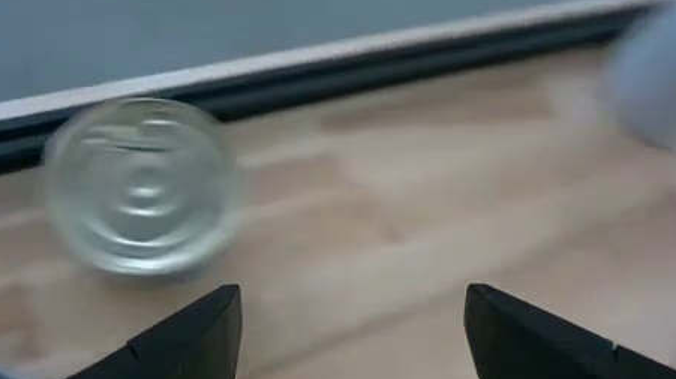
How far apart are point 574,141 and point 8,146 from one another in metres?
0.352

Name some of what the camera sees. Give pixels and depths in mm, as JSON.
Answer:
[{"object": "silver-topped can", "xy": [141, 205], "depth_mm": 211}]

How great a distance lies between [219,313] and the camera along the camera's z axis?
0.085 m

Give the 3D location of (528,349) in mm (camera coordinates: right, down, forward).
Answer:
(32, 27, 81)

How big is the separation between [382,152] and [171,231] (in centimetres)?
14.5

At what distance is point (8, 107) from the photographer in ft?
0.797

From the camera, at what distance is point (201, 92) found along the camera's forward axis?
270 mm

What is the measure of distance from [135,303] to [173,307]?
0.060 ft

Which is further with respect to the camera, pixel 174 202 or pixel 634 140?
pixel 634 140

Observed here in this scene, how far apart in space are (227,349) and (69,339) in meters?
0.173

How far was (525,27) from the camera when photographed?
14.12 inches

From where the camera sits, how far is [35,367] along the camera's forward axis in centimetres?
21.0

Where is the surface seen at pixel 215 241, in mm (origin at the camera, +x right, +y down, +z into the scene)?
(-55, 24, 214)

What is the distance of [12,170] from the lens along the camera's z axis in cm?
24.1

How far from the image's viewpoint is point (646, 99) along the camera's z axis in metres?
0.350

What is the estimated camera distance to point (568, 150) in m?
0.348

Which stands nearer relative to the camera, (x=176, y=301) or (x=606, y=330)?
(x=176, y=301)

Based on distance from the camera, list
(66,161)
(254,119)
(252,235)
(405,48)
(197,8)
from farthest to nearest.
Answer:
(197,8)
(405,48)
(254,119)
(252,235)
(66,161)
